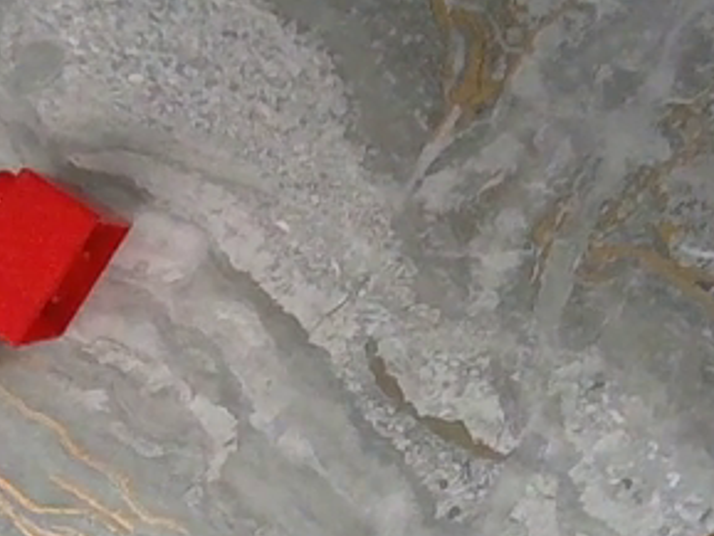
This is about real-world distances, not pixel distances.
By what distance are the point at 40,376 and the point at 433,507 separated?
94mm

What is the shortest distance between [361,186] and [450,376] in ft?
0.156

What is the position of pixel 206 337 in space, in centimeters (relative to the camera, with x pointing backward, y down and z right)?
(-22.0, 1.6, -3.5)

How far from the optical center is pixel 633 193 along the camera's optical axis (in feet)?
0.728

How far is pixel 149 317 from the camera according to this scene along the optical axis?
220mm

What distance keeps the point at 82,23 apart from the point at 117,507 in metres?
0.113

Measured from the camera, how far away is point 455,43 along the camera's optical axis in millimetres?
222

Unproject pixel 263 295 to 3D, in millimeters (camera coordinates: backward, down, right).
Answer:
(-221, 6, -22)

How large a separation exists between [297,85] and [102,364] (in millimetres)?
78

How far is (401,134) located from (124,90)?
6.5cm

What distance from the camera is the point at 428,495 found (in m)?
0.221

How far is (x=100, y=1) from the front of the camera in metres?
0.220

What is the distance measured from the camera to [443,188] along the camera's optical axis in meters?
0.221

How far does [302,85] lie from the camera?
22.1 cm

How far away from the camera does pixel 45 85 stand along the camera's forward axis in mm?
220

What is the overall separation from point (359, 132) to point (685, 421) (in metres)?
0.098

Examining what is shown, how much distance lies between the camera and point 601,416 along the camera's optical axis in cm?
22.2

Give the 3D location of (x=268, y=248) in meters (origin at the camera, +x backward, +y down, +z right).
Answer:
(-0.221, -0.005, -0.021)
